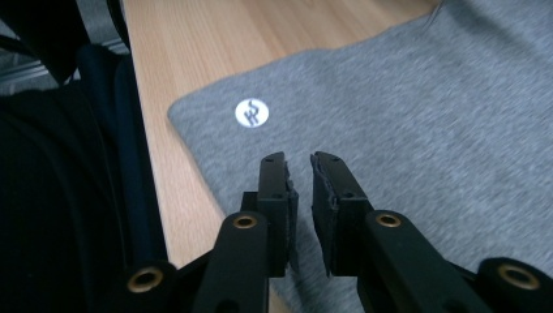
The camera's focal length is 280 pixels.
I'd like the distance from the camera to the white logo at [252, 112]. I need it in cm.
20.4 cm

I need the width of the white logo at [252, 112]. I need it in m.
0.024 m

